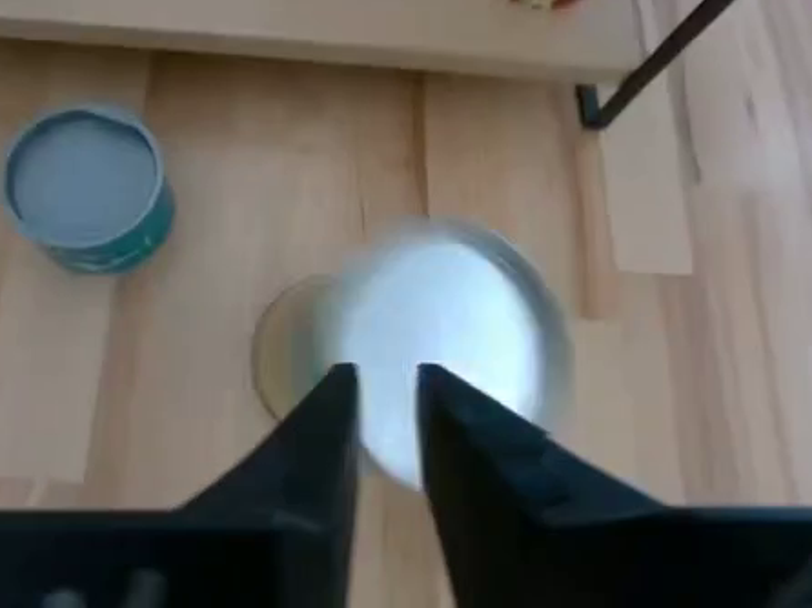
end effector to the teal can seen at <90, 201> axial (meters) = 0.139
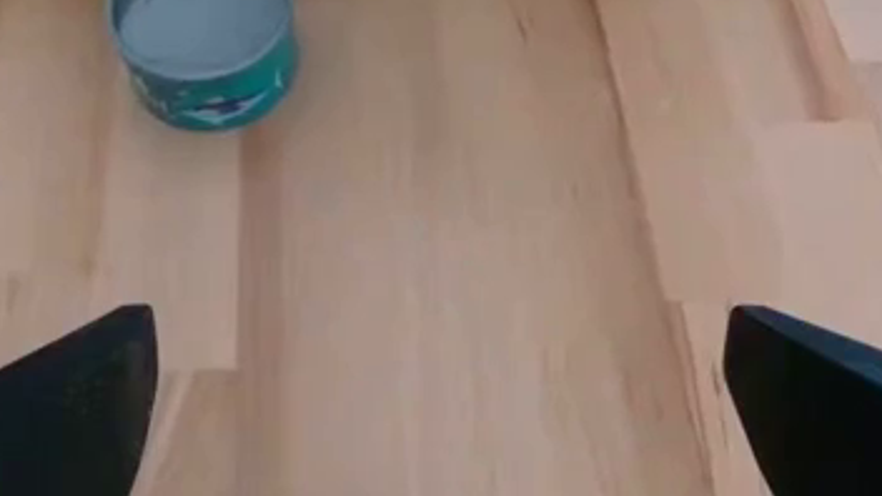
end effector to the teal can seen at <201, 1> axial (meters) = 0.191
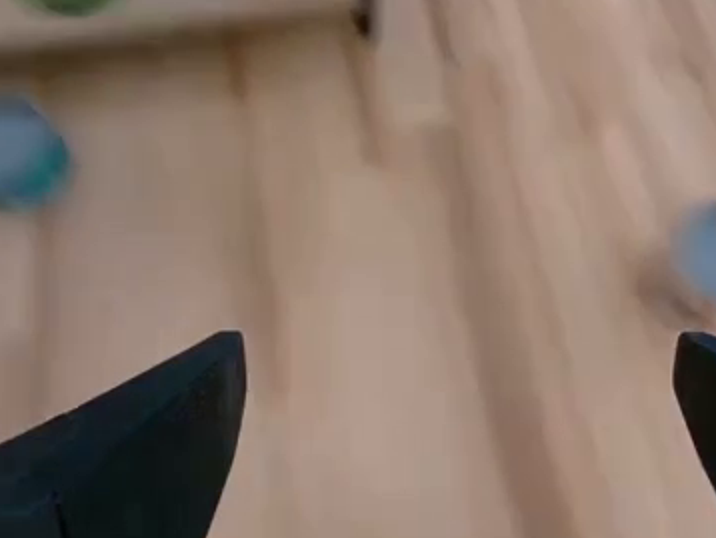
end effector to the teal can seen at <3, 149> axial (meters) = 0.285
